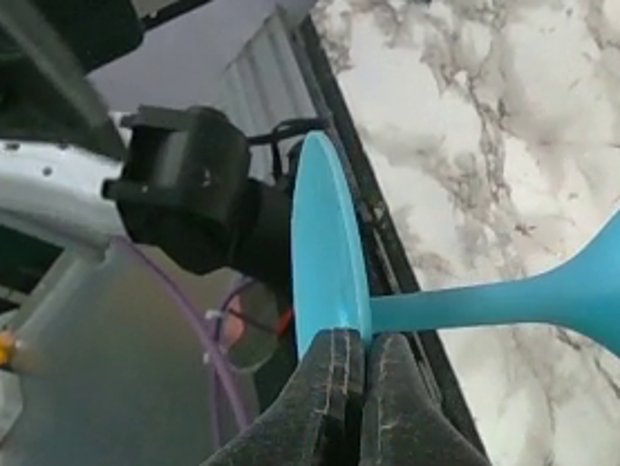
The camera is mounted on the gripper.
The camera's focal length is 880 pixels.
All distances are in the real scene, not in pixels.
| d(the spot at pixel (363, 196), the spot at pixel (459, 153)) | 89 mm. |
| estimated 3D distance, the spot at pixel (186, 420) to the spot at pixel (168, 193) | 225 mm. |
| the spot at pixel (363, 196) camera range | 606 mm. |
